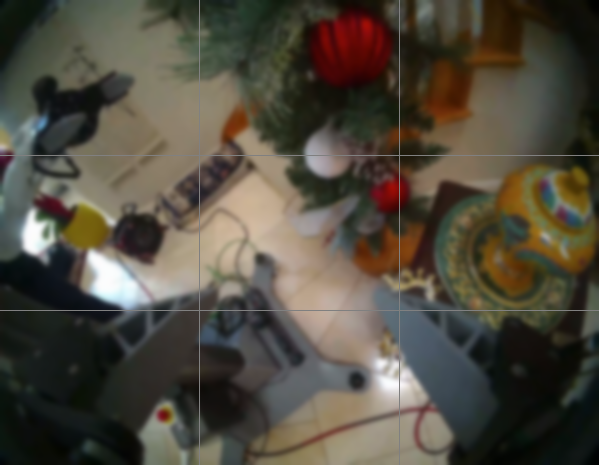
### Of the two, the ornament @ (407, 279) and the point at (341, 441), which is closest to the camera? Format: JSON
{"answer": "ornament @ (407, 279)"}

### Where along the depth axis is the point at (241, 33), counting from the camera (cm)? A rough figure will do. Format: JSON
{"answer_cm": 16}

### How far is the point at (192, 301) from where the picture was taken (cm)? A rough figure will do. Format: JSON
{"answer_cm": 8}

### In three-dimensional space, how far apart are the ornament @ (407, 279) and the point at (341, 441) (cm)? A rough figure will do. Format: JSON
{"answer_cm": 85}

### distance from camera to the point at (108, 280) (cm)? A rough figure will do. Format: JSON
{"answer_cm": 159}

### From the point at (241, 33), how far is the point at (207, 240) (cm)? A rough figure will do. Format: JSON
{"answer_cm": 143}

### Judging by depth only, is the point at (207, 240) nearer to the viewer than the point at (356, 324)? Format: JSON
{"answer": false}

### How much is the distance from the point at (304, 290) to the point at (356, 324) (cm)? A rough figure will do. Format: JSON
{"answer_cm": 29}

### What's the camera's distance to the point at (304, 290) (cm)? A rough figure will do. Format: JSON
{"answer_cm": 111}

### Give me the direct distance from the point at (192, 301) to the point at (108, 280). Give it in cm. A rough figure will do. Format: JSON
{"answer_cm": 210}

